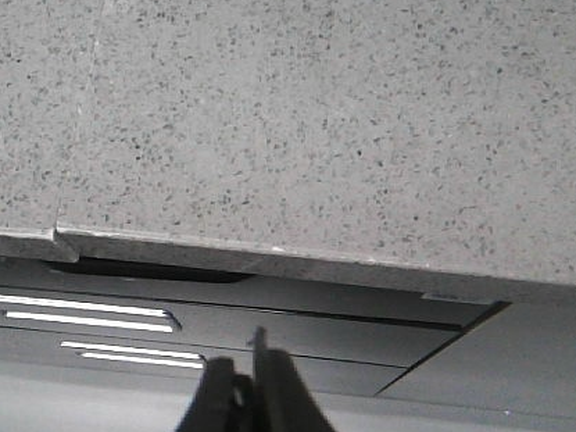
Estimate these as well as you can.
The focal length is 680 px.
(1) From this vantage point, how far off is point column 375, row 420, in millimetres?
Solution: Approximately 1139 mm
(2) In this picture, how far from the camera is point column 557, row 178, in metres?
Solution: Approximately 0.298 m
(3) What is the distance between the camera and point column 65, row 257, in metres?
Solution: Approximately 0.314 m
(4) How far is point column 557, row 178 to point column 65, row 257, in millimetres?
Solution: Approximately 220 mm
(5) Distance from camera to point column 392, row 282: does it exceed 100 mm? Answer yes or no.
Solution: Yes
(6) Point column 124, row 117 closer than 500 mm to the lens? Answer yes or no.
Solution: Yes
